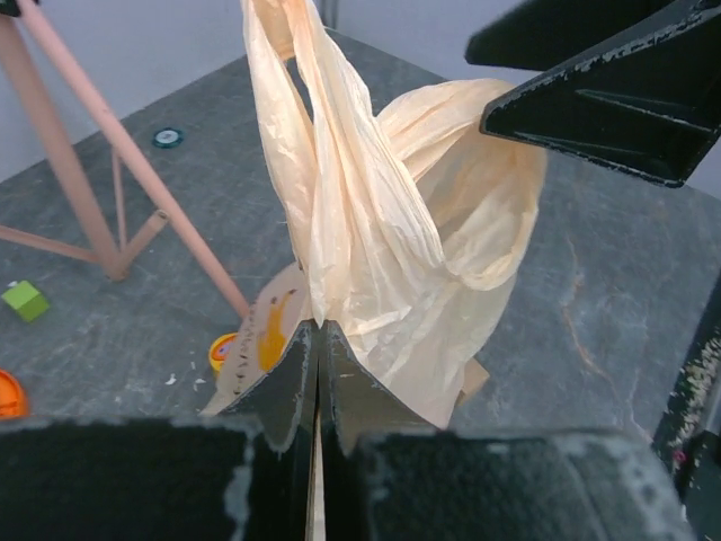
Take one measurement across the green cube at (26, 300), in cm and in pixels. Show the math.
Real span ≈ 3.5 cm
Opposite edges: (12, 286), (40, 314)
Apparent span = √((40 − 12)² + (314 − 286)²) = 40 px
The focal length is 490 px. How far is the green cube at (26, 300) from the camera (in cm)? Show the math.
Distance = focal length × real span / apparent span = 490 × 3.5 / 40 = 42.9 cm
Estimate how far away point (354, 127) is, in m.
0.14
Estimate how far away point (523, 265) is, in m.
0.52
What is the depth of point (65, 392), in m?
0.41
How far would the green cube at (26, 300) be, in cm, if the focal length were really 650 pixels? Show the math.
Distance = focal length × real span / apparent span = 650 × 3.5 / 40 = 56.9 cm
